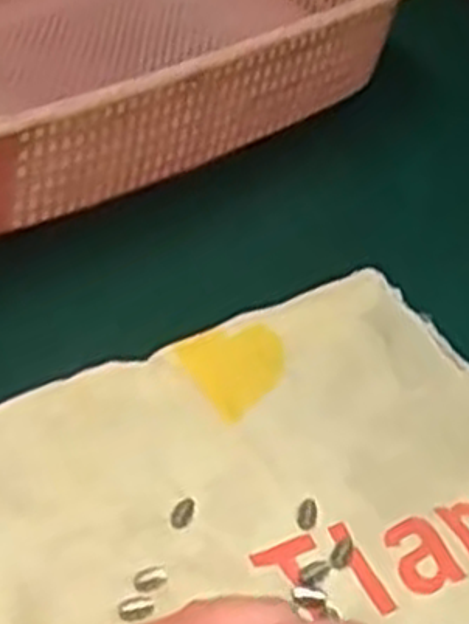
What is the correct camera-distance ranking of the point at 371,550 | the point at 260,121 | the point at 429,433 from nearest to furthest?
the point at 371,550 < the point at 429,433 < the point at 260,121

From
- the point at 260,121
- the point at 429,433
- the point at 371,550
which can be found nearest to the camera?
the point at 371,550

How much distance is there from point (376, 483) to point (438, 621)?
0.178ft

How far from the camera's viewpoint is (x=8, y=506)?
34.8 cm

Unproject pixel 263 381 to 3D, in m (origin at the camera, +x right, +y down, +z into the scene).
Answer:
(0.010, 0.025, 0.400)

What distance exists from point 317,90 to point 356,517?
227 millimetres

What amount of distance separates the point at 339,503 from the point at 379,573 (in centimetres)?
2.7

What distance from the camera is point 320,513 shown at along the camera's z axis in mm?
360

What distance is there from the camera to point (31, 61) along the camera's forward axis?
0.598 meters

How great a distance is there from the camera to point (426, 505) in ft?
1.212

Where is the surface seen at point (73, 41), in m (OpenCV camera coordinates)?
(-0.091, -0.153, 0.611)

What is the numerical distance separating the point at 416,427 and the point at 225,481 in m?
0.075

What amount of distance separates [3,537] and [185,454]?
0.226 ft

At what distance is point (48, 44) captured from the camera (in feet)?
1.984

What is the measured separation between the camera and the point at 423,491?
0.373 m

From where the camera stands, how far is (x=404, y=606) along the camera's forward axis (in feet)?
1.114

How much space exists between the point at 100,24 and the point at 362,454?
33.8 cm

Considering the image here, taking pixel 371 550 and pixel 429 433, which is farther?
pixel 429 433

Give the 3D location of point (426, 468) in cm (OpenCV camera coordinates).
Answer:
(6.6, 5.4, 38.1)

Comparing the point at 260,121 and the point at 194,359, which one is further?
the point at 260,121

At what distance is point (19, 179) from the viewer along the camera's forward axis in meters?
0.418

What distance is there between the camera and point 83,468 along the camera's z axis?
36.4 centimetres

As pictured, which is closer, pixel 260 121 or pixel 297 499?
pixel 297 499
